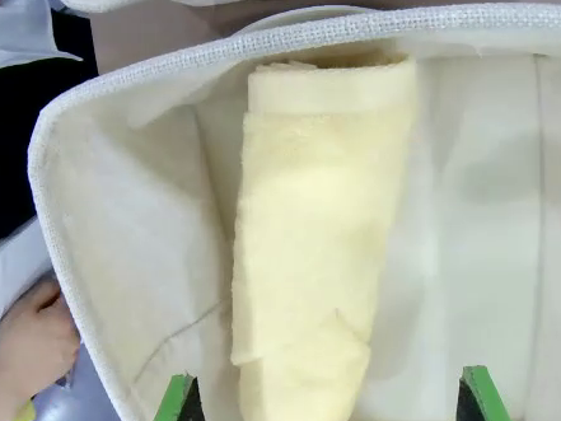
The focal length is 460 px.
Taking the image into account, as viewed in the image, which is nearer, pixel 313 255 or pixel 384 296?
pixel 313 255

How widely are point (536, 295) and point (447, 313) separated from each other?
0.06 metres

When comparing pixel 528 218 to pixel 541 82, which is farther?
pixel 528 218

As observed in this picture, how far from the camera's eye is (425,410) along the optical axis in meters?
0.30

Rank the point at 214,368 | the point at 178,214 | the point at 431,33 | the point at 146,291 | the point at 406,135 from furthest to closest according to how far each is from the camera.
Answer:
the point at 214,368, the point at 178,214, the point at 146,291, the point at 406,135, the point at 431,33

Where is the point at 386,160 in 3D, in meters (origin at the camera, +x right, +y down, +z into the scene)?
(0.046, -0.022, 0.199)

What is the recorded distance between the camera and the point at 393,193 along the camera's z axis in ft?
0.69

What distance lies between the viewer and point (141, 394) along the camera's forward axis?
0.21 m

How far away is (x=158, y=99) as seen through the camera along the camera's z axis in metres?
0.19

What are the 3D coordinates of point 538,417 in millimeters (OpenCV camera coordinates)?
(181, 145, 265)

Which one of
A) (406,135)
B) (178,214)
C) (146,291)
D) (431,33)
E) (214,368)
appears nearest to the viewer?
(431,33)

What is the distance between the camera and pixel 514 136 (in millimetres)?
229

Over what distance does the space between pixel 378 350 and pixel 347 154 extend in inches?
6.40

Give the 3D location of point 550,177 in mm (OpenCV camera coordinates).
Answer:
(149, -21, 225)

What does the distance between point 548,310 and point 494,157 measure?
10.4cm

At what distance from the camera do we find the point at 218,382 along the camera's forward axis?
272mm

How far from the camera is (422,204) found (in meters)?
0.26

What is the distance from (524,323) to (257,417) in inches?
7.06

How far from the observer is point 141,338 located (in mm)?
216

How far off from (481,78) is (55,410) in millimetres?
2164

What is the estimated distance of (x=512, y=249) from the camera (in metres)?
0.25

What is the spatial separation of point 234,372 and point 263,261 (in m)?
0.11

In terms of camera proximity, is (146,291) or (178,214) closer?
(146,291)
